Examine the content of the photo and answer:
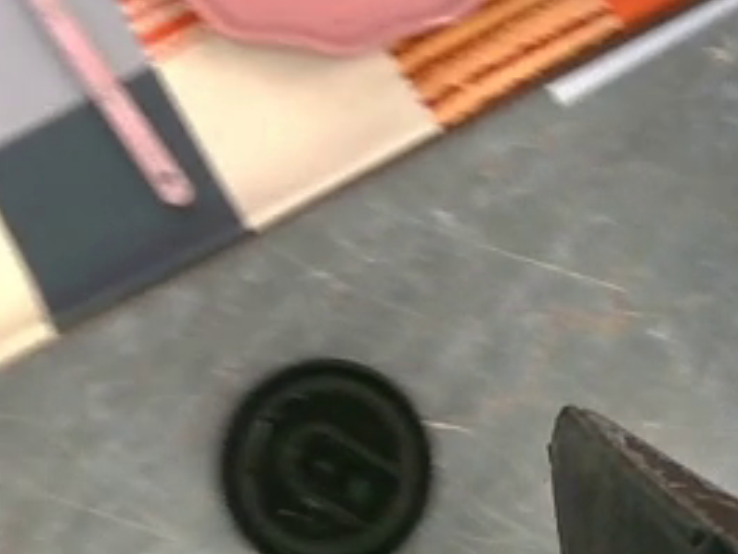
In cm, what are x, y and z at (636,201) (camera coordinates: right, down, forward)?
(11.4, -3.2, 47.9)

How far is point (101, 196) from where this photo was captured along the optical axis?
1.529 feet

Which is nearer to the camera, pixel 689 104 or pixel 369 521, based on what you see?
pixel 369 521

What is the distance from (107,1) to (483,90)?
0.563 feet

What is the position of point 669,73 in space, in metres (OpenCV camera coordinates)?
(0.131, -0.089, 0.492)

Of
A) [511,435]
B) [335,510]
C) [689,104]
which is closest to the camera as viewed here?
[335,510]

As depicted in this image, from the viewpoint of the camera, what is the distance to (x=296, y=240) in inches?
18.46

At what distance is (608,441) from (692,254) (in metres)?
0.364

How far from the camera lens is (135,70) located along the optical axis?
1.571ft

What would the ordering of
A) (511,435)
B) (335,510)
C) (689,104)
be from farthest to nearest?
(689,104)
(511,435)
(335,510)

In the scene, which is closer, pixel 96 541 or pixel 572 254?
pixel 96 541

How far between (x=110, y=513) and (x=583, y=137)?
10.14 inches

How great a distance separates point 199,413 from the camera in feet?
1.482

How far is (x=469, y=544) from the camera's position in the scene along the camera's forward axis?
17.58 inches

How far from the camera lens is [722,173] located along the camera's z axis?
48.4 cm

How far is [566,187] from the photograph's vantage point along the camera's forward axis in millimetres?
479

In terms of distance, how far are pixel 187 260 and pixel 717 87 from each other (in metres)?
0.243

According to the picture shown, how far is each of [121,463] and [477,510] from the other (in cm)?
14.8

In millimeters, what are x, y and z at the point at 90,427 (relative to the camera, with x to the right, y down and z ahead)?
(-117, 63, 449)

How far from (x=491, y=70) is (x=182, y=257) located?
156mm

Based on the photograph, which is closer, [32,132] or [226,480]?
[226,480]

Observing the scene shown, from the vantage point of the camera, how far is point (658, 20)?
49.5 cm

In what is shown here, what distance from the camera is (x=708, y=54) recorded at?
49.5cm
